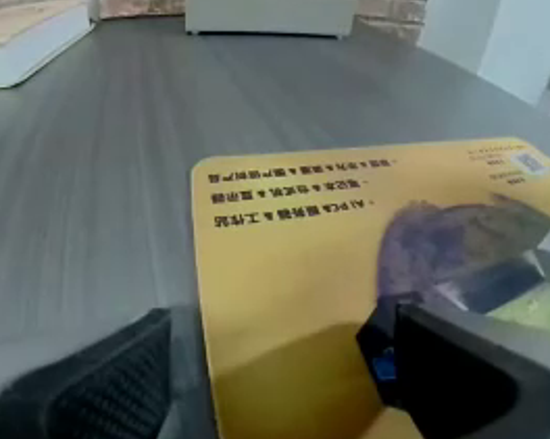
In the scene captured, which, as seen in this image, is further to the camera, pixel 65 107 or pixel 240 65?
pixel 240 65

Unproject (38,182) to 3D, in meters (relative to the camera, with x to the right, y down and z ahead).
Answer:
(-0.134, -0.016, 0.155)

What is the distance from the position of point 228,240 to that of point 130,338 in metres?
0.074

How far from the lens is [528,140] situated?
0.792 ft

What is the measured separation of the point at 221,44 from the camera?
341 millimetres

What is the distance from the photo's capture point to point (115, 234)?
5.47 inches

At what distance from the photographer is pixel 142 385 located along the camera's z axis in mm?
75

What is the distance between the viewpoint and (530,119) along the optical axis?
0.909 feet

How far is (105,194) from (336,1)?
1.314ft

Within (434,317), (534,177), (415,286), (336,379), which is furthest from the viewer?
(534,177)

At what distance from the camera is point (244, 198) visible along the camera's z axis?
161mm

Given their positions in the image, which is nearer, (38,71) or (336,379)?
(336,379)

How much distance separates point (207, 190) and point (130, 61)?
224 mm

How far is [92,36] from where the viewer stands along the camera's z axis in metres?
0.342

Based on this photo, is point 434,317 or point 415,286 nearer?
point 434,317

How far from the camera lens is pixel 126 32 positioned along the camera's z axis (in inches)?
14.22

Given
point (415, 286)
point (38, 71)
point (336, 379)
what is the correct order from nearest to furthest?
point (336, 379) < point (415, 286) < point (38, 71)

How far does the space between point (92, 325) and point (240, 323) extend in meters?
0.055

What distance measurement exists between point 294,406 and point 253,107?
20.2cm

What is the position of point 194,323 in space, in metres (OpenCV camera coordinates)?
(-0.030, 0.039, 0.116)

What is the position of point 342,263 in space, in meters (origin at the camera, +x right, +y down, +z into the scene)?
(0.030, 0.020, 0.139)

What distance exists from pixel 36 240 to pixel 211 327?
0.093 meters

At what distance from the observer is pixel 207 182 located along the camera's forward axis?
0.550 ft
